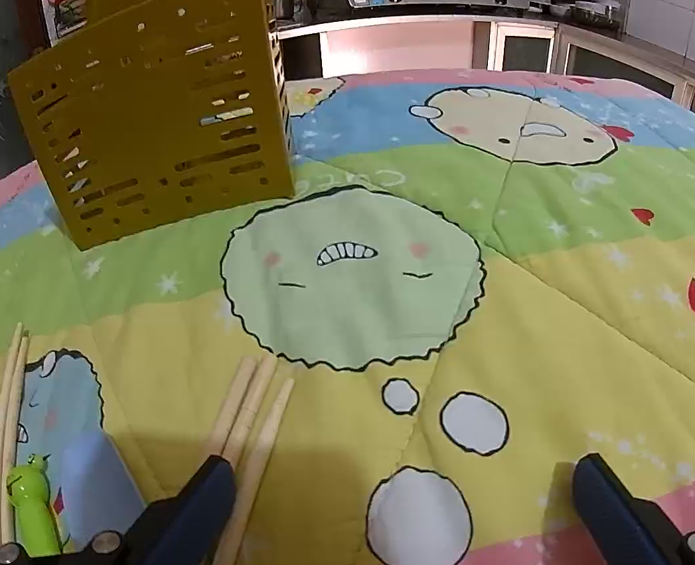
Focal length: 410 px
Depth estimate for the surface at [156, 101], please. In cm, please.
The camera is 18.2cm from the surface at [156, 101].
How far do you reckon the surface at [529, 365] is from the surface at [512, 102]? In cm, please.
That's roughly 26.1cm.
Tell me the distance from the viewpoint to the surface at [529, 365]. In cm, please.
I'd estimate 12.8cm.
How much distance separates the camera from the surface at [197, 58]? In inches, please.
Close to 6.8in.
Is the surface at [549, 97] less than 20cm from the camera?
no
